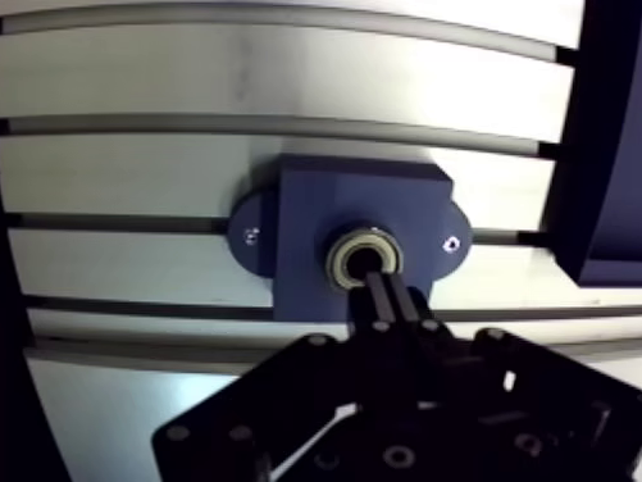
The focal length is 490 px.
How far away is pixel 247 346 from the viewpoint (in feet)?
0.872

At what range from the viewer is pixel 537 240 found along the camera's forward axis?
0.259 m

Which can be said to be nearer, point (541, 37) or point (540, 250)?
point (541, 37)

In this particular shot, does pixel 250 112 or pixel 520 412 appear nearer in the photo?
pixel 520 412

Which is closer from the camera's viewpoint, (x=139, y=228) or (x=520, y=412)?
(x=520, y=412)

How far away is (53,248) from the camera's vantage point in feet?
0.748

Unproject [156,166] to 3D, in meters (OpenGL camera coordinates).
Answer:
(-0.075, 0.035, -0.216)

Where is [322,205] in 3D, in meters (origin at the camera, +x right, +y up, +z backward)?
(0.001, 0.015, -0.206)

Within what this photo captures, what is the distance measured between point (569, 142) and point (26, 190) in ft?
0.909

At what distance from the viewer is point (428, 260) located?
223 millimetres

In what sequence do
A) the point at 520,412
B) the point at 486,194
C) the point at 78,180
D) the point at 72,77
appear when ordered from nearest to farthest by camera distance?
1. the point at 520,412
2. the point at 72,77
3. the point at 78,180
4. the point at 486,194

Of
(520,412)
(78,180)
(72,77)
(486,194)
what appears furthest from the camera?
(486,194)

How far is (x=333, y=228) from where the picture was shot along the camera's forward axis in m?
0.211

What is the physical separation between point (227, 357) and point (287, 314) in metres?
0.058

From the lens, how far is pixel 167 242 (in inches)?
9.19

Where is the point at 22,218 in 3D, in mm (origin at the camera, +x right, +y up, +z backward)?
(-158, 12, -227)

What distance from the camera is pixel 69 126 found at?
20.8 centimetres

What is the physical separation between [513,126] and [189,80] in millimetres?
153

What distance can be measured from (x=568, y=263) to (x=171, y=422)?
8.58 inches

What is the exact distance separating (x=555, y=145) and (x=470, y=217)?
2.43 inches

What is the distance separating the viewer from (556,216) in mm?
246

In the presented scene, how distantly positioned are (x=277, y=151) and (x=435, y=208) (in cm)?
7.4

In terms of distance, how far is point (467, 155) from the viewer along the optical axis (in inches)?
8.97
